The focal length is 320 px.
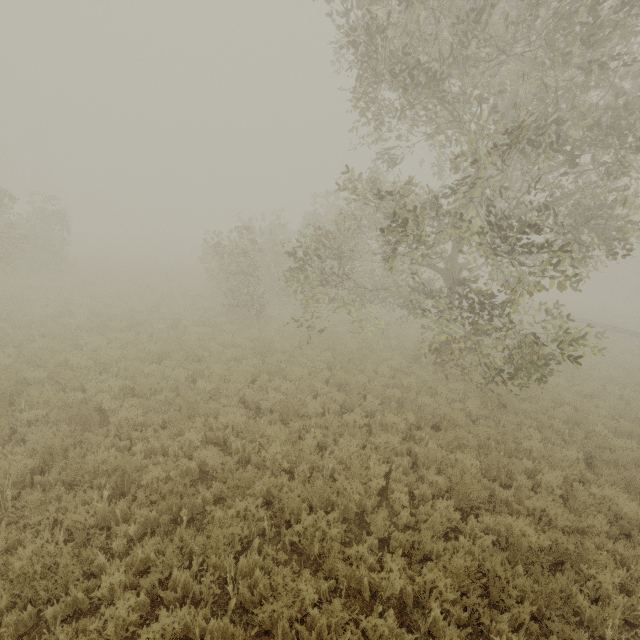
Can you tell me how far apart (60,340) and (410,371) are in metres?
12.2

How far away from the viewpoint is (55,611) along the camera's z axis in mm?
3809

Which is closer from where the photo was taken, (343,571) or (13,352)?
(343,571)

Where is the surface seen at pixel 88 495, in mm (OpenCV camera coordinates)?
(-3764, 2854, 5203)

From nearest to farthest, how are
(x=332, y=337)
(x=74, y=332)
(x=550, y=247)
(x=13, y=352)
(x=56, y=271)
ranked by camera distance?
(x=550, y=247)
(x=13, y=352)
(x=74, y=332)
(x=332, y=337)
(x=56, y=271)

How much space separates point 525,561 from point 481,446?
133 inches

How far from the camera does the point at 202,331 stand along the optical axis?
13.2 meters

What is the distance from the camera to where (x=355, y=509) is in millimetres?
5555

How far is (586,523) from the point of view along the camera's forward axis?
5961 mm

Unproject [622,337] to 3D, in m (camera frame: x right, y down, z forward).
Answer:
(20.62, 1.19, 21.81)

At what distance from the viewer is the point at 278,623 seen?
12.3 feet

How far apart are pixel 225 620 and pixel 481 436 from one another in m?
6.93

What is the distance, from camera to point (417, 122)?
8.84 metres

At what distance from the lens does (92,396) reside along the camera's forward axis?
26.9ft

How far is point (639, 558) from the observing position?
208 inches

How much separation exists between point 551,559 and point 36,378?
11.6 m

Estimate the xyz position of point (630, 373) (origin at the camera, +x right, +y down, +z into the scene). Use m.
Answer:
(14.07, 2.42, 14.50)

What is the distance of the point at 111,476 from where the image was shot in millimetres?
5574

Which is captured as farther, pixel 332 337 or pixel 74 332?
pixel 332 337

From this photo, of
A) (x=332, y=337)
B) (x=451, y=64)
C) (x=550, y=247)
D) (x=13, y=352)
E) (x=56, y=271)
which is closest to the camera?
(x=550, y=247)

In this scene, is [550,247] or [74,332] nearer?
[550,247]

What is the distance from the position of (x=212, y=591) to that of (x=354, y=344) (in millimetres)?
10858
